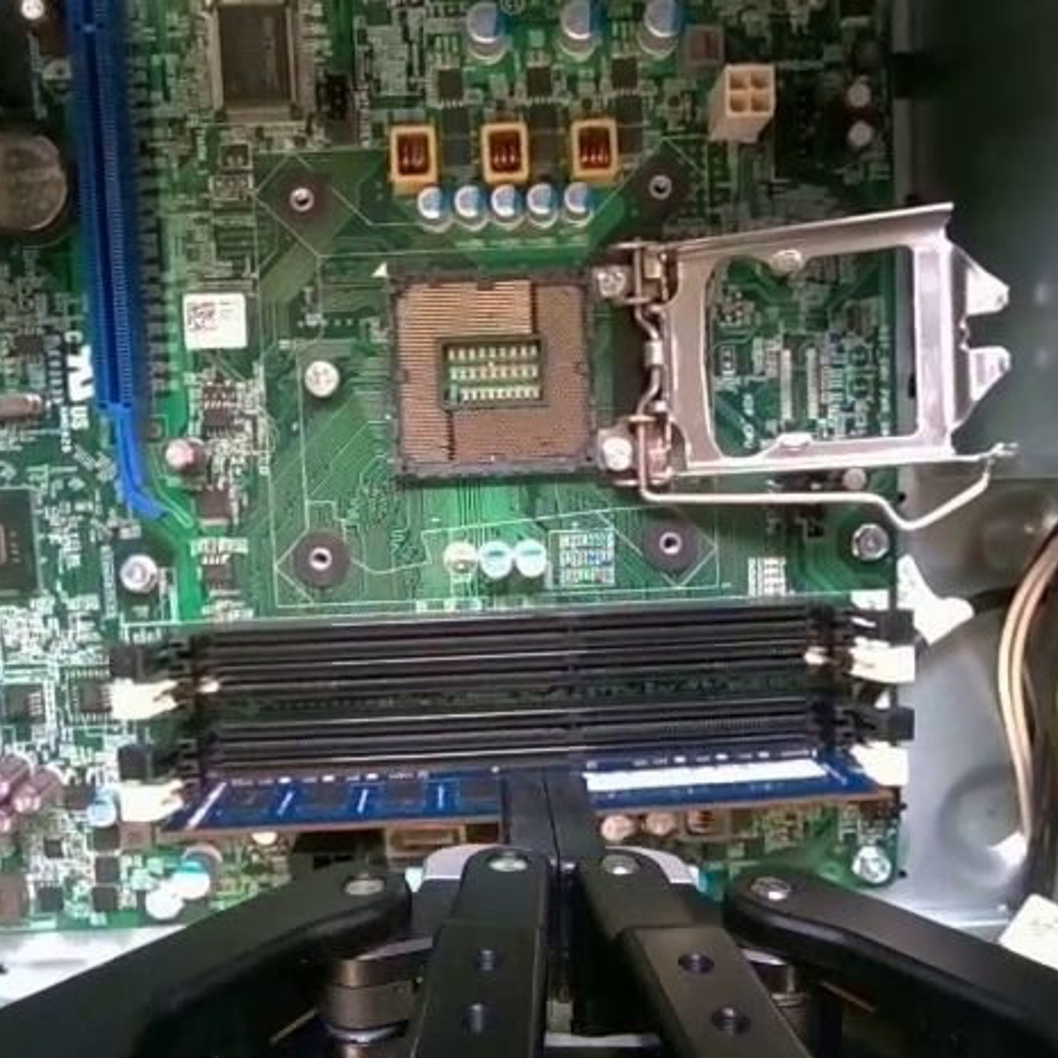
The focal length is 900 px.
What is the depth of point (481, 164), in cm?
18.5
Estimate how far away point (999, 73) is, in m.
0.17
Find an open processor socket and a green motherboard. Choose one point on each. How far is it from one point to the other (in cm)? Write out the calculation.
Open processor socket: pixel (483, 369), depth ≈ 18.9 cm
Green motherboard: pixel (319, 522), depth ≈ 19.2 cm
Gap across the image ≈ 4.7 cm
Depth gap = 19.2 − 18.9 = 0.3 cm
Total distance = √(gap across the image² + depth gap²) = √(4.7² + 0.3²) = 4.7 cm
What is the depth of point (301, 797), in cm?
17.7
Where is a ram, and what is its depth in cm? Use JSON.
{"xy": [344, 804], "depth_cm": 17.3}
